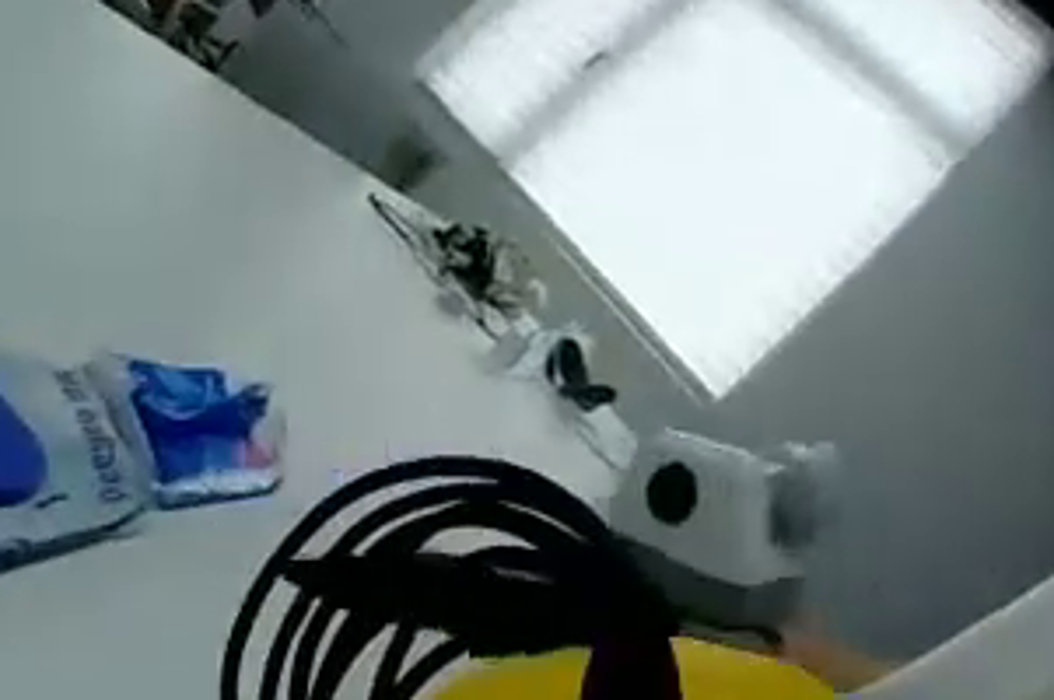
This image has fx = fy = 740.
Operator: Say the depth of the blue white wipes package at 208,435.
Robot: 40.8 centimetres.
